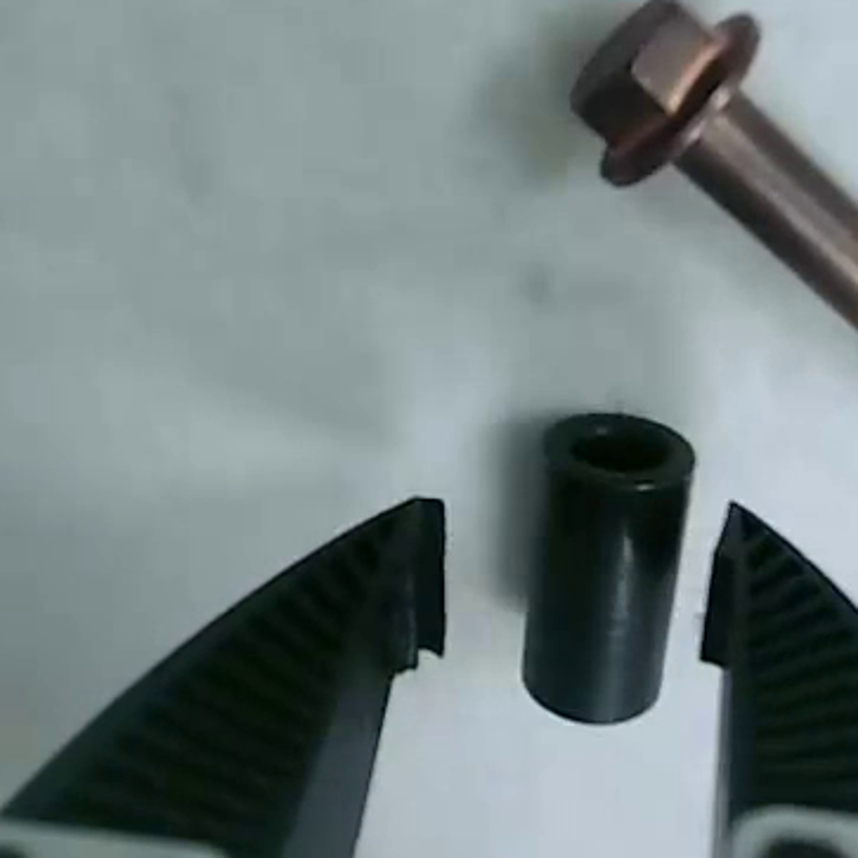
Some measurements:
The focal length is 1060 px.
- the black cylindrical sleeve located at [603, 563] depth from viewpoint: 12 cm
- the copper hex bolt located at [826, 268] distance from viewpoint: 11 cm
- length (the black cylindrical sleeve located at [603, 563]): 4 cm
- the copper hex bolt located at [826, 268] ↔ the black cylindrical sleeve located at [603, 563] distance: 4 cm
